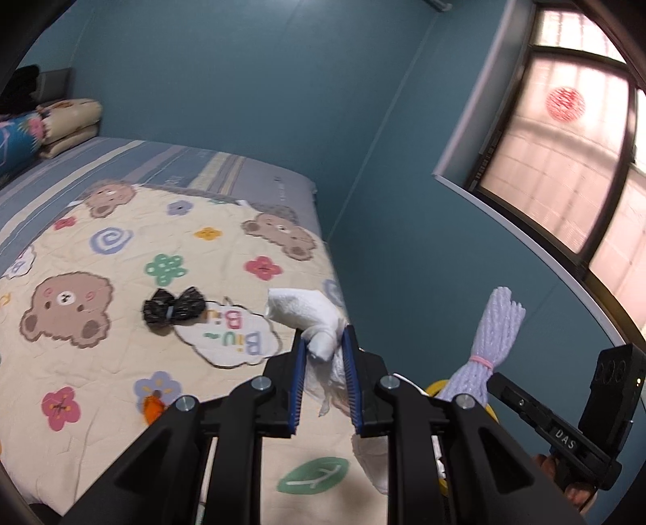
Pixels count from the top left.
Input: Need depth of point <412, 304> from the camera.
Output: I'd say 88.7 centimeters.
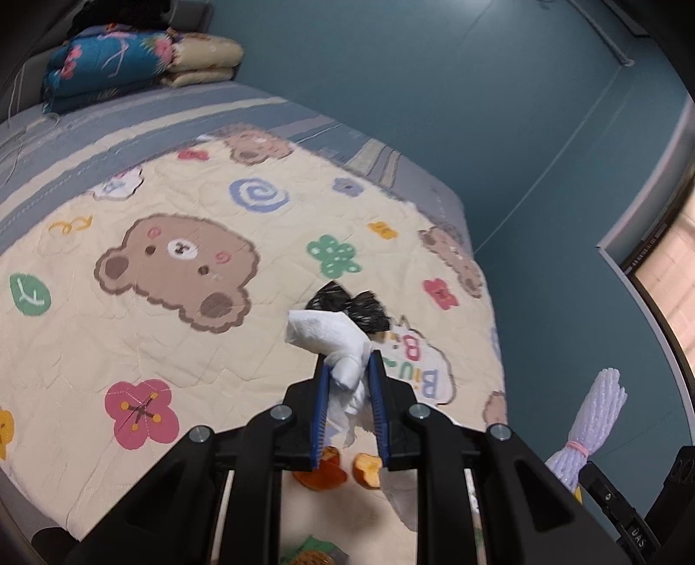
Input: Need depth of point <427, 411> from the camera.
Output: I'd say 7.8 centimeters.
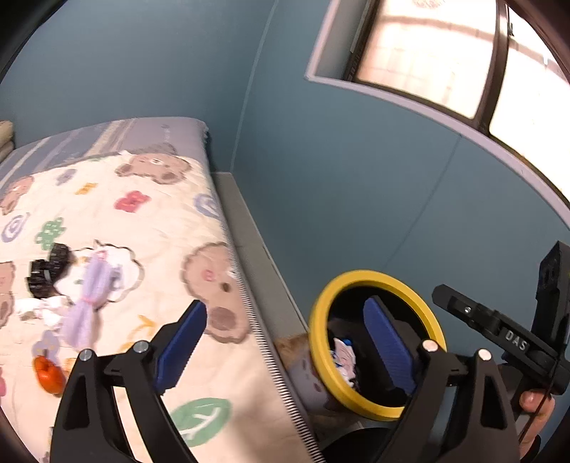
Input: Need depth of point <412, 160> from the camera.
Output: I'd say 41.1 centimeters.
